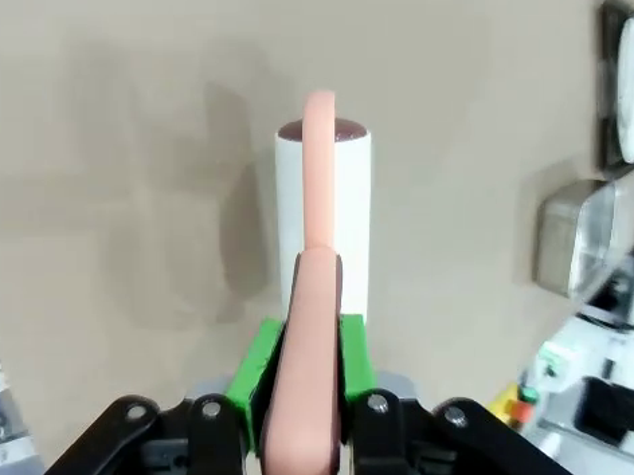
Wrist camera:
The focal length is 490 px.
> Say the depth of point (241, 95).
About 23.8 centimeters from the camera.
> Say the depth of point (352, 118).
About 29.4 centimeters from the camera.
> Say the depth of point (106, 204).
About 20.6 centimeters from the camera.
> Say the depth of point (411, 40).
About 31.4 centimeters from the camera.
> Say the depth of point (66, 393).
About 21.0 centimeters from the camera.
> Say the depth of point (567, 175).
About 56.4 centimeters from the camera.
